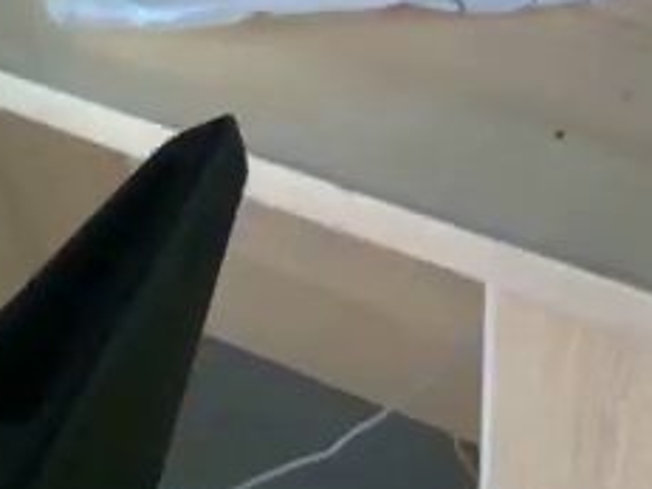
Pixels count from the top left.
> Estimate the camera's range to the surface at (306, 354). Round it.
Its depth is about 4 feet.
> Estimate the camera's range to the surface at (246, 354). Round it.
Its depth is about 5 feet.
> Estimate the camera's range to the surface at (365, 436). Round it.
Its depth is about 4 feet.
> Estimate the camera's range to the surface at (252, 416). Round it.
Its depth is about 4 feet.
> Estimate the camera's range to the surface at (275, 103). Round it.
Its depth is about 1 foot.
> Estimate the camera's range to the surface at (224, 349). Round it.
Its depth is about 5 feet.
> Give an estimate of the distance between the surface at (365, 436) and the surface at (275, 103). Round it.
About 3 feet.
